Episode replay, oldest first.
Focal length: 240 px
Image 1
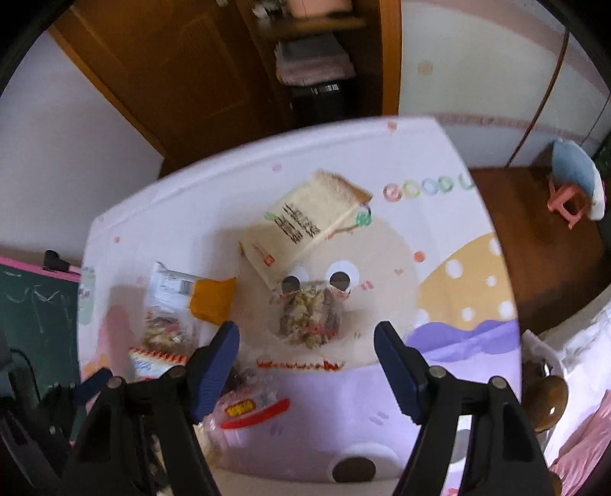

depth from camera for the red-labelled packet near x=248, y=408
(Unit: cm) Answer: 17.3 cm.
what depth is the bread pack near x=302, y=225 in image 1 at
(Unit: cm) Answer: 21.3 cm.
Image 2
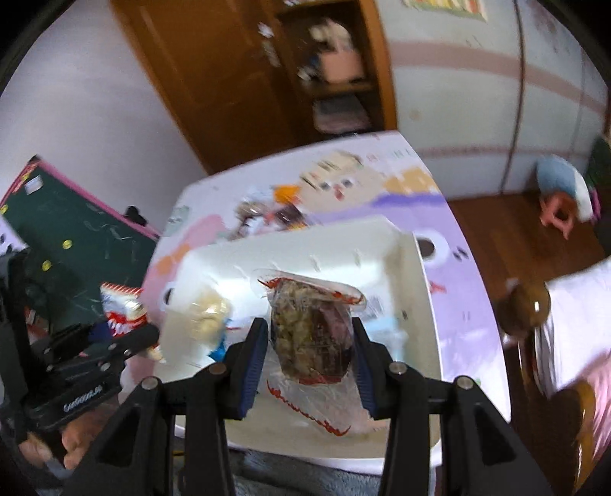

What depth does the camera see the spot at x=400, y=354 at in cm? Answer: 23.0 cm.
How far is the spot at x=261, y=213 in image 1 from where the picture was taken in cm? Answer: 24.2 cm.
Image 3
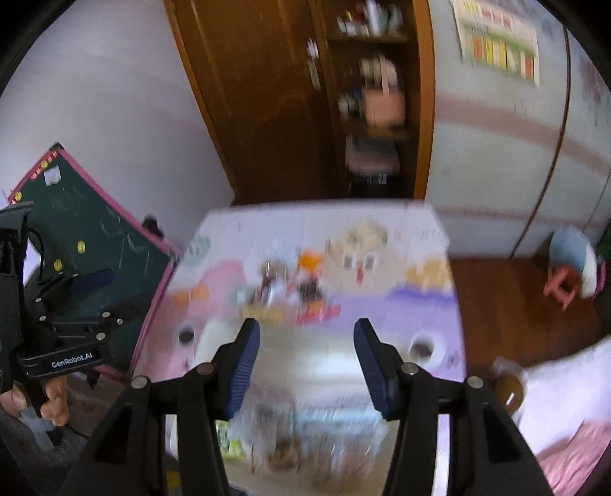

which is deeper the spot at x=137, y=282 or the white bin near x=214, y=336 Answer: The spot at x=137, y=282.
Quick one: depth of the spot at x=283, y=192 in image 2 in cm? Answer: 45.2 cm.
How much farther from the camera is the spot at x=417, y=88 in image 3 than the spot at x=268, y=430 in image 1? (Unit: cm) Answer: 40.2 cm.
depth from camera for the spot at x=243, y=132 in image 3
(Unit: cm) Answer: 140.7 cm.
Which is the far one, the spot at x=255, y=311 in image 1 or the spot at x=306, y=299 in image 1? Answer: The spot at x=255, y=311 in image 1.
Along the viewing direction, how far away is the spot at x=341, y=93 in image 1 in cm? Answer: 71.5 cm.
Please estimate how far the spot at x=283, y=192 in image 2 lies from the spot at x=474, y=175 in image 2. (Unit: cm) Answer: 116.5 cm.
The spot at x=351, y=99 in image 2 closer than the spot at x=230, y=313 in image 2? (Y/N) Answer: N.
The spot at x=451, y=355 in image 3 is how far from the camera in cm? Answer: 31.5 cm.
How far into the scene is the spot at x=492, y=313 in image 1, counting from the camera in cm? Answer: 16.3 cm.
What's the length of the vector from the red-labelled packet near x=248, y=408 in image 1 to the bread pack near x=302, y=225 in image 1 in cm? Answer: 17.4 cm.
